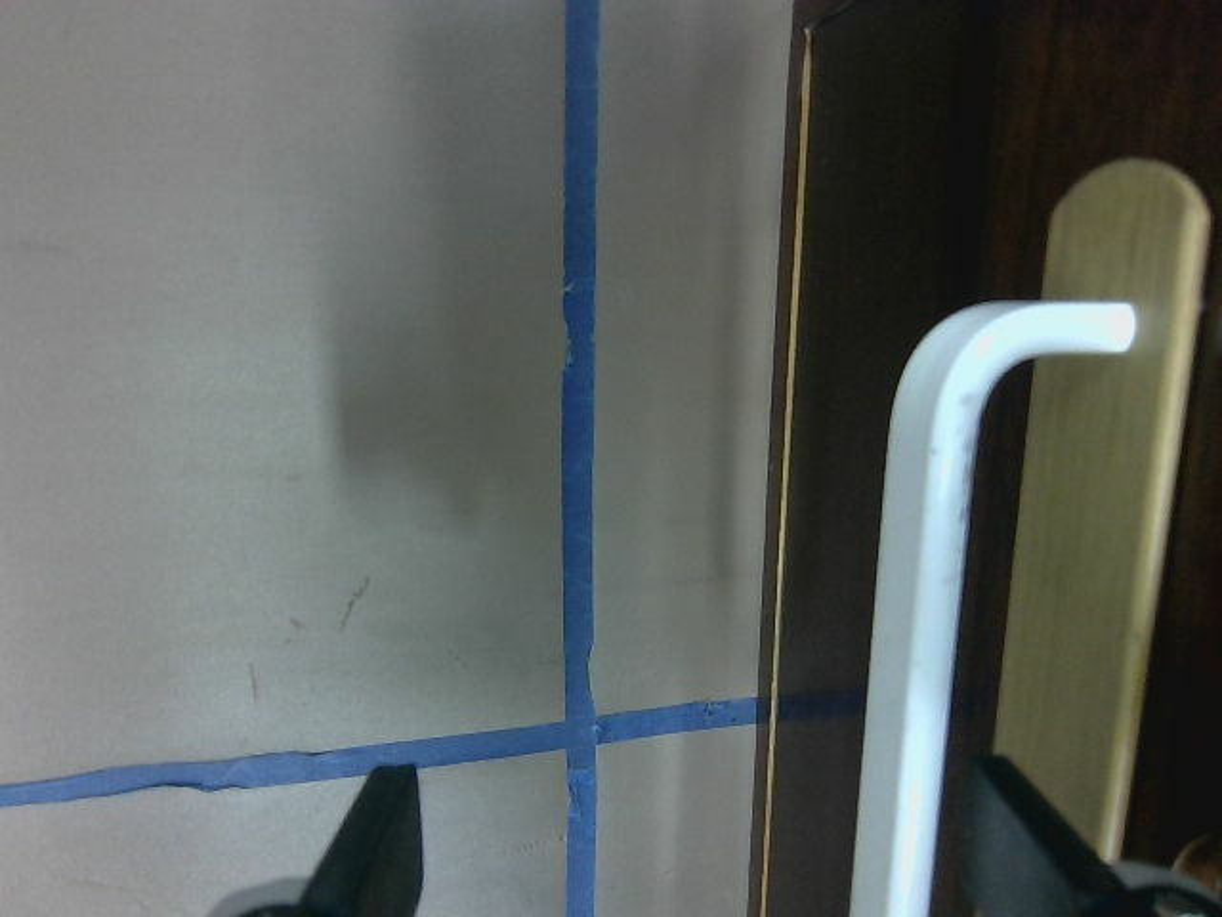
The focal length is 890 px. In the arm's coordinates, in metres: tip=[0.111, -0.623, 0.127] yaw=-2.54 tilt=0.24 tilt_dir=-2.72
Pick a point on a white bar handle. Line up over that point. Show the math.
White bar handle: at (917, 633)
Where the gripper would land: (562, 582)
Gap right in the picture ≈ 0.044 m
Gap up in the picture ≈ 0.025 m (measured in the arm's xy plane; from this camera angle, the point appears below the landing spot)
Picture right, in the arm's axes = (cos(yaw), sin(yaw)) = (cos(-2.54), sin(-2.54)) = (-0.824, -0.566)
Picture up, in the arm's axes = (-sin(yaw), cos(yaw)) = (0.566, -0.824)
Move = gap right × picture right + gap up × picture up = 0.044 × (-0.824, -0.566) + 0.025 × (0.566, -0.824) = (-0.022, -0.046) m
New position = tip + move = (0.111, -0.623) + (-0.022, -0.046) = (0.089, -0.669) m
Length of the move = √((-0.022)² + (-0.046)²) = 0.051 m
Lined up before moving (within 0.02 m)? 0.051 ≥ 0.02, so no
